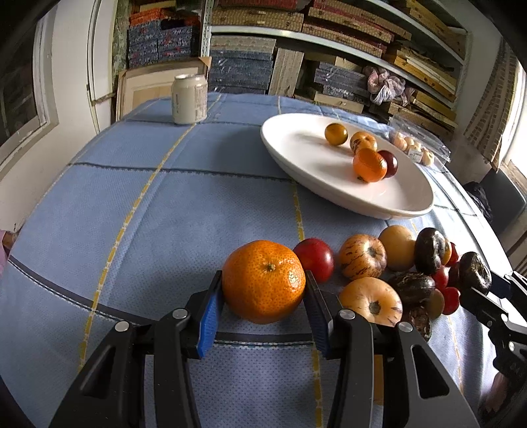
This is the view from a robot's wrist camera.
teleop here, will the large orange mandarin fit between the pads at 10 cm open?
Yes
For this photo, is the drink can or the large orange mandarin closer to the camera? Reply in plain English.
Checking the drink can against the large orange mandarin, the one with less depth is the large orange mandarin.
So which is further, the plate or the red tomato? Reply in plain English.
Between the plate and the red tomato, the one lying at greater depth is the plate.
